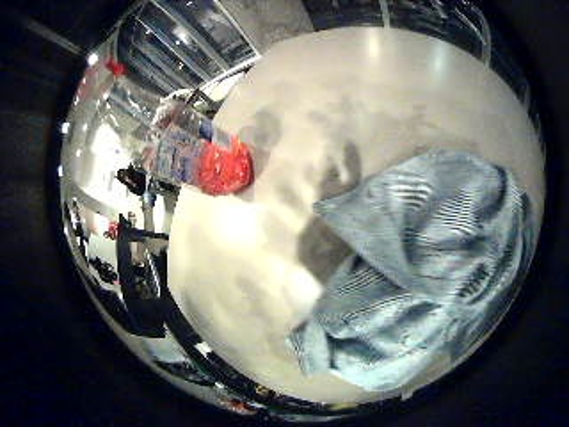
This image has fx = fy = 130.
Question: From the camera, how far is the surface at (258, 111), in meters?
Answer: Looks like 0.224 m.

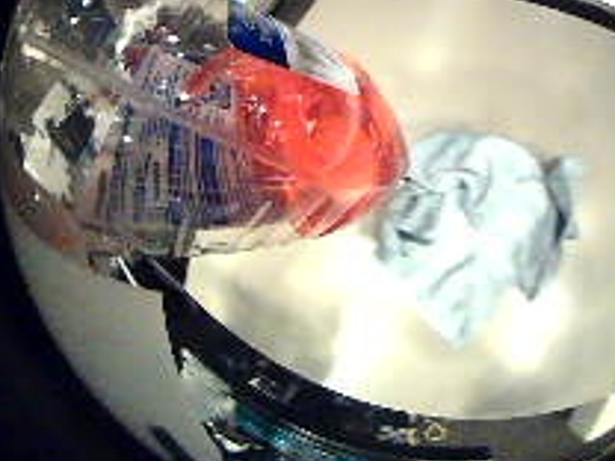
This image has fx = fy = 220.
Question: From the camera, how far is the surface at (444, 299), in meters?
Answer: Looks like 0.296 m.

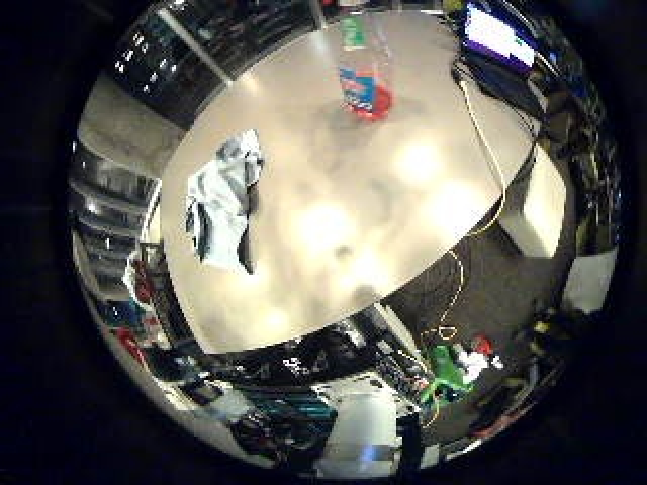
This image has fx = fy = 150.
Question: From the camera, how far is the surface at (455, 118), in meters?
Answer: Looks like 0.259 m.

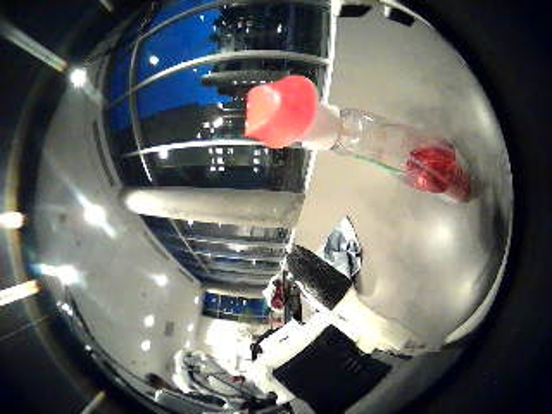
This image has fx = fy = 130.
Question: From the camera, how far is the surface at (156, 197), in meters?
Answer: Looks like 1.747 m.

